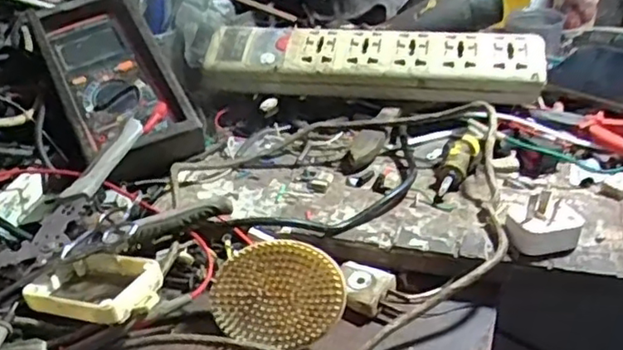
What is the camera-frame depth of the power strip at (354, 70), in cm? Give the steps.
Edges: (204, 62), (547, 68)
True span parallel to the image plane ~ 37.1 cm
Span in pixels = sqrt((547 - 204)**2 + (68 - 62)**2) = 343 px
Focal length ~ 650 px
Depth = focal length * true span / span in pixels = 650 * 37.1 / 343 = 70.3 cm
